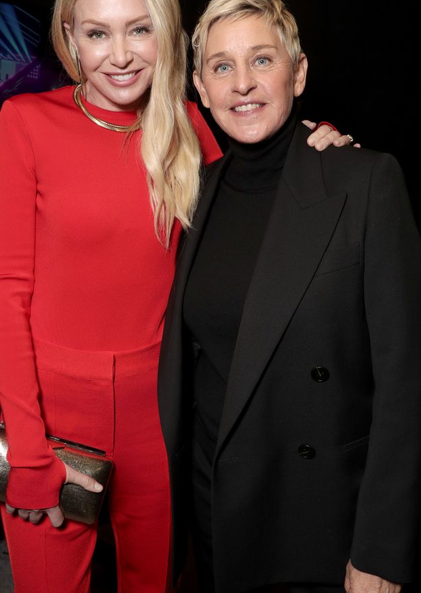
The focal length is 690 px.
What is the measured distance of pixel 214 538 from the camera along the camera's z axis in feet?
4.80

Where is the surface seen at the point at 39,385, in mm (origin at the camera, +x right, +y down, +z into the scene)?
(-397, 206, 1608)

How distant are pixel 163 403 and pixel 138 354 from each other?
0.15 meters

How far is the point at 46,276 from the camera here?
1581 millimetres

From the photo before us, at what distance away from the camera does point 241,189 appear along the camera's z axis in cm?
152

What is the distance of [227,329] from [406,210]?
42 cm

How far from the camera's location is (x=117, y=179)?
1577 millimetres

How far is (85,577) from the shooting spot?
1718 mm

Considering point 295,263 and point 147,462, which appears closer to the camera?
point 295,263

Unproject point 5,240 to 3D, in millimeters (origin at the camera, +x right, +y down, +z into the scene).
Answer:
(-451, -123, 1515)

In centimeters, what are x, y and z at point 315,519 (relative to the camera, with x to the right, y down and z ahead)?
(21, 45, 142)

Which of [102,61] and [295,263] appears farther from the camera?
[102,61]

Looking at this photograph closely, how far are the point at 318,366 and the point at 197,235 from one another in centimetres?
40

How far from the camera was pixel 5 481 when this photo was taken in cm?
157

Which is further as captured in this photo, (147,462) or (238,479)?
(147,462)

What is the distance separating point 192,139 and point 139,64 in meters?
0.24

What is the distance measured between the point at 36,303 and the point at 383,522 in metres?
0.88

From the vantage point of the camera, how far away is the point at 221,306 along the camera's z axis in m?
1.41

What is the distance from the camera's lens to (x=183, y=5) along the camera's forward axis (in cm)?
279

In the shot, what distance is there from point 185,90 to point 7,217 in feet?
1.92

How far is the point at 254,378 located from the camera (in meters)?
1.33
